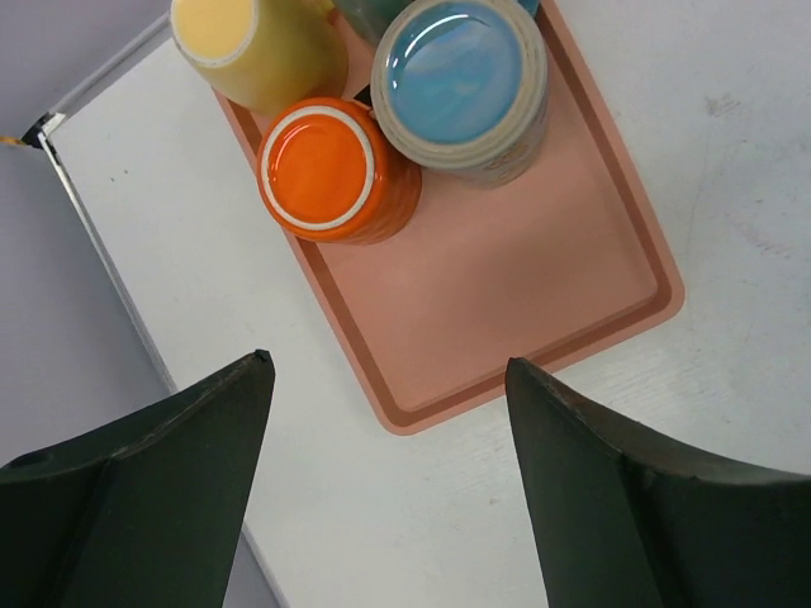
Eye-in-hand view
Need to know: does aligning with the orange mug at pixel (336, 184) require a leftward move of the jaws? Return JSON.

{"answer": true}

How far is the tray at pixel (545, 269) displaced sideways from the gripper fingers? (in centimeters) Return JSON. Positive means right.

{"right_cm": 10.1}

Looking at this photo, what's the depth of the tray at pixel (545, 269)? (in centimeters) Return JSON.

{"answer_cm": 34.3}

